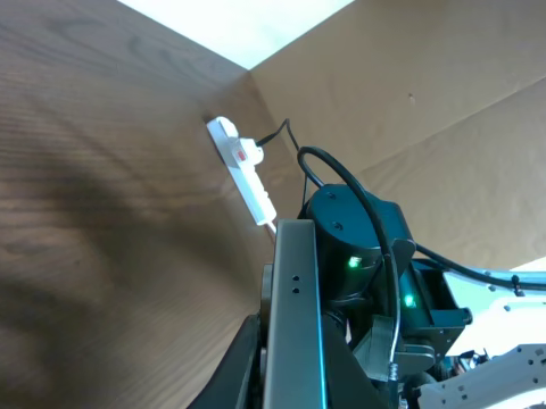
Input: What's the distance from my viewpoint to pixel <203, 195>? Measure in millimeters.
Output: 560
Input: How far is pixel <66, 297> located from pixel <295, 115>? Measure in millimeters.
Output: 870
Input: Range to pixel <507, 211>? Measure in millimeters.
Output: 893
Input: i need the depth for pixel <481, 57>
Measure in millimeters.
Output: 885
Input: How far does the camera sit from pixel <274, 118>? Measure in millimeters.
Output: 1099
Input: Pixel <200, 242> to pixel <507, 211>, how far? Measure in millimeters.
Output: 797
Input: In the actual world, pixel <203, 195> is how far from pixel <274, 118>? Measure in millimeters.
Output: 600
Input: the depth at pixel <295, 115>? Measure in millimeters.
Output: 1075
